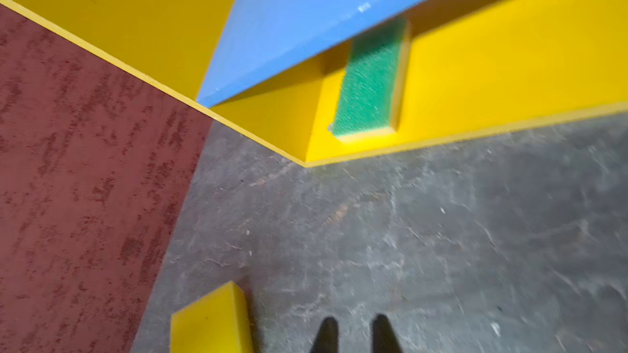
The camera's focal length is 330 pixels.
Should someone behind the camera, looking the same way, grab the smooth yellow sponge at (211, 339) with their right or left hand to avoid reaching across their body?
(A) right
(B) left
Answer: B
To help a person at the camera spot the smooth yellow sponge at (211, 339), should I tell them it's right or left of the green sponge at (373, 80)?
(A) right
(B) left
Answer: B
